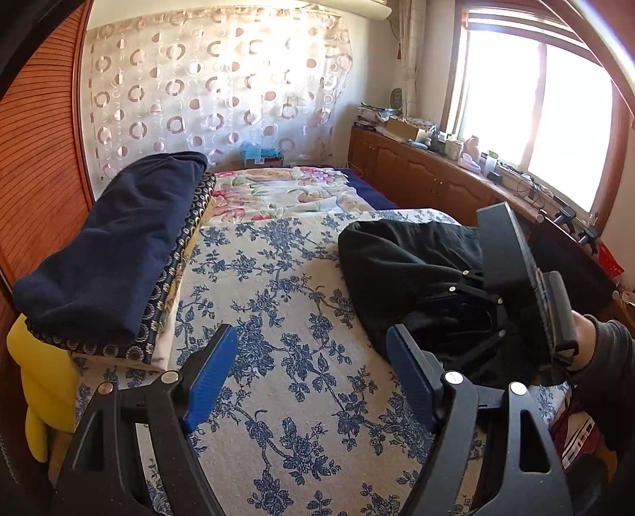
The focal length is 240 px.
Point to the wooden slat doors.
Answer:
(36, 159)

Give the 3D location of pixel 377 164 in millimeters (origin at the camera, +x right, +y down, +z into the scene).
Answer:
(552, -868, 1884)

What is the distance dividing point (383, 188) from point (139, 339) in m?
2.016

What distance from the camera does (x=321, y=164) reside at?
2.168 m

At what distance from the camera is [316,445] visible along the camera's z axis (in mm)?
151

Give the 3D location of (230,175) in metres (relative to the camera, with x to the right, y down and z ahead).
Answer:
(-0.450, -0.513, 1.242)

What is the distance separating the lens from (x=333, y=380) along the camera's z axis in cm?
19.8

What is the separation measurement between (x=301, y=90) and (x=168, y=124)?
3.642 feet

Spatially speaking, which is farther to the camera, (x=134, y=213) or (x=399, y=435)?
(x=134, y=213)

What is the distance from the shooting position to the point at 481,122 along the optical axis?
1294 mm

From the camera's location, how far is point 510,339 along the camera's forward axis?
0.459 ft

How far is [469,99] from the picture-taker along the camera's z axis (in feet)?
4.244

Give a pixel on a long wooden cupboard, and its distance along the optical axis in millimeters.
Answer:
(417, 171), 1518 millimeters

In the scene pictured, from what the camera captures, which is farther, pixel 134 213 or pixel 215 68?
pixel 215 68

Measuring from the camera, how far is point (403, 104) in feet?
5.689

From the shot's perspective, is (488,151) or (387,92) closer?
(488,151)

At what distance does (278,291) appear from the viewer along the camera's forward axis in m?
0.271

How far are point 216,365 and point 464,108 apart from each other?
7.304ft

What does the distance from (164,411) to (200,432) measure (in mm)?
131

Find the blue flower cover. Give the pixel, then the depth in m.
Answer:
[278,318], 0.244 m
